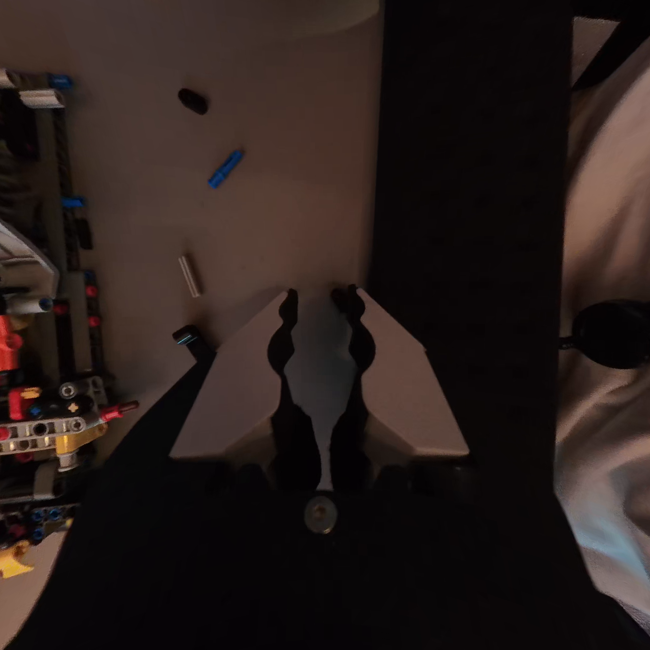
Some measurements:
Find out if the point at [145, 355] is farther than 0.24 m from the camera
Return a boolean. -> false
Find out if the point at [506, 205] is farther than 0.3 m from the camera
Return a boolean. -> false
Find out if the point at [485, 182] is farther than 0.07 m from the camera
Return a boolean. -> true
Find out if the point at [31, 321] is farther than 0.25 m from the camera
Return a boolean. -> false
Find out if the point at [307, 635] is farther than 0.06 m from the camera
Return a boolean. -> false
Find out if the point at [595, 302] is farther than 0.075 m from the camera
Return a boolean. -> true
